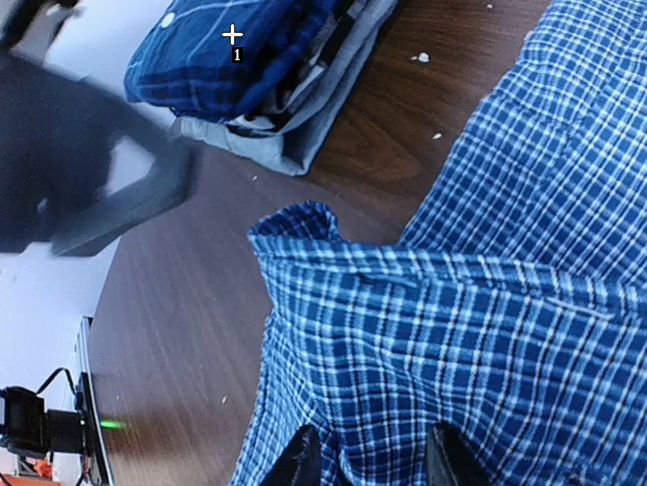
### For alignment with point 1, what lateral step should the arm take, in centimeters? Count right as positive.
-6.8

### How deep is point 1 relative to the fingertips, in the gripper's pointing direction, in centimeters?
12.4

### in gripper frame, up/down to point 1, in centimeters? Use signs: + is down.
-11.4

